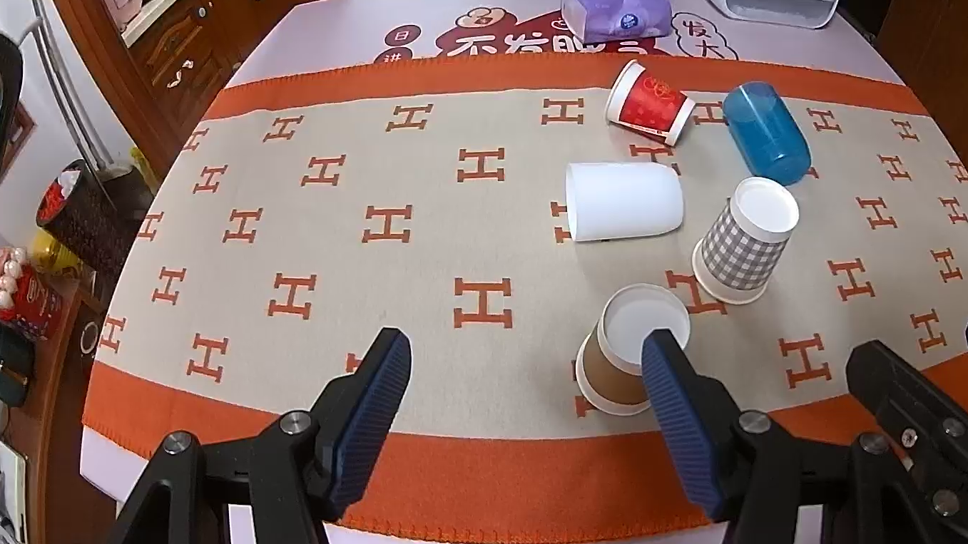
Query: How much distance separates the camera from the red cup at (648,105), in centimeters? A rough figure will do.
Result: about 41 cm
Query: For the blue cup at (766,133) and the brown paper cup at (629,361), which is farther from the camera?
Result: the blue cup
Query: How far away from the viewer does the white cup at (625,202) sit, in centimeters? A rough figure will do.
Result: about 35 cm
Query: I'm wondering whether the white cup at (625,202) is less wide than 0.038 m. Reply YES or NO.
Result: NO
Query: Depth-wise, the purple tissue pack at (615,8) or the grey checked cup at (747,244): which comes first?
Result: the grey checked cup
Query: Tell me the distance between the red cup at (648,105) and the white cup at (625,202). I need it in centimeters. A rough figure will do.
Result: about 13 cm
